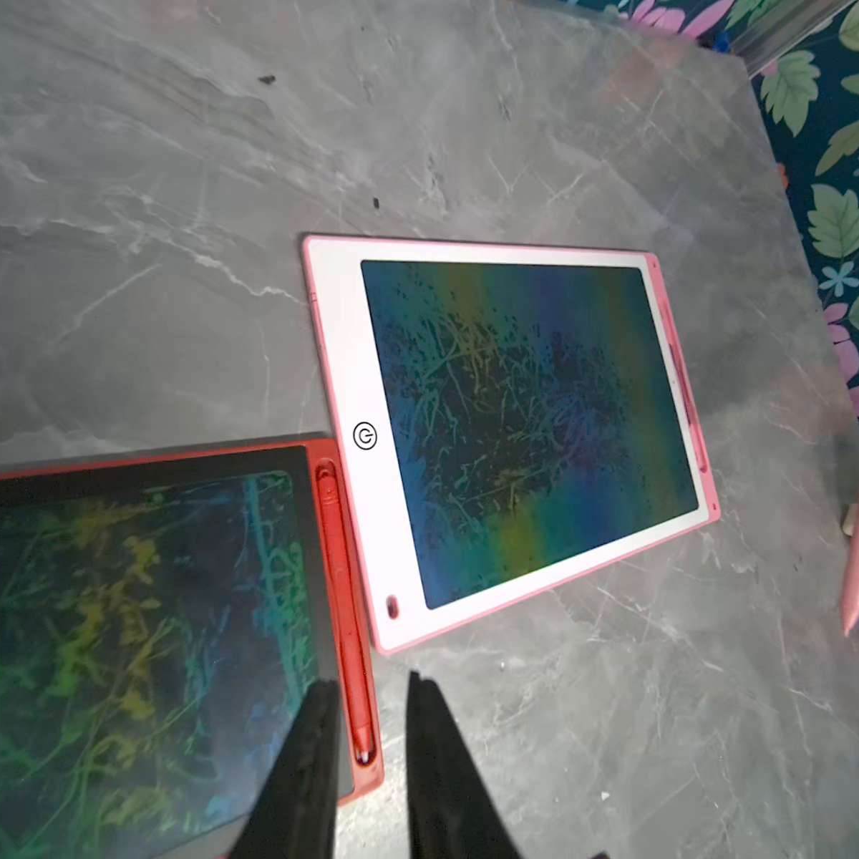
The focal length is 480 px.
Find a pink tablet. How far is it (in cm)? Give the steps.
Position in the image: (525, 457)
Edges: (486, 246), (548, 588)
Size in the image = sqrt((548 - 486)^2 + (588 - 246)^2) = 348 px
True size: about 18.7 cm
Depth = focal length * true size / size in the image = 480 * 18.7 / 348 = 25.8 cm
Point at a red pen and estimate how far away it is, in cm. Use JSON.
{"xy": [338, 559], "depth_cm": 21.4}
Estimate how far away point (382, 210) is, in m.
0.258
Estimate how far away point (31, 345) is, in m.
0.178
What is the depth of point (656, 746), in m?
0.284
